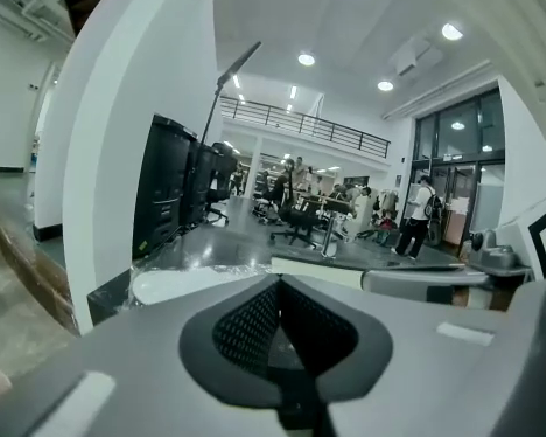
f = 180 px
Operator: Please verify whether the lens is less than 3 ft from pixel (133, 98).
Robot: yes
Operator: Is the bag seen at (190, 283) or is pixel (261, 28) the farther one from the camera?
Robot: pixel (261, 28)
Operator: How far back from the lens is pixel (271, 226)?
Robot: 10.3 ft
